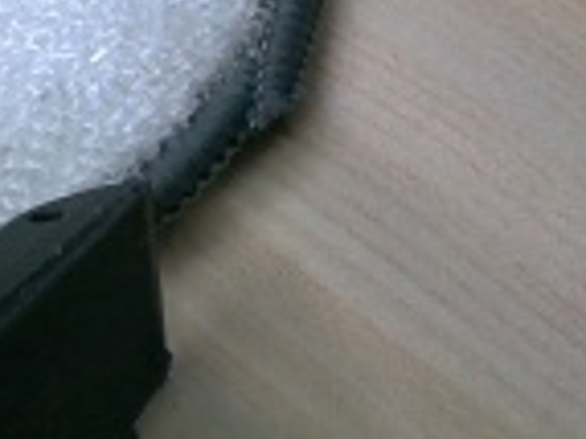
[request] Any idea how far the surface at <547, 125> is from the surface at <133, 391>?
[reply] 5.7 centimetres
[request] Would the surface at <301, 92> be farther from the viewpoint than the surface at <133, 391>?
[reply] Yes
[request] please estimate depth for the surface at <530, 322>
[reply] 9.8 centimetres
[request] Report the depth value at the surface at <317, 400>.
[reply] 10.0 centimetres
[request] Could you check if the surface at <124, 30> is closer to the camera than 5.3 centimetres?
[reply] No
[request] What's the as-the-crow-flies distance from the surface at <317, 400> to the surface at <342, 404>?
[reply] 0.3 centimetres
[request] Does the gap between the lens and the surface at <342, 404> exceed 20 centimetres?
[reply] No
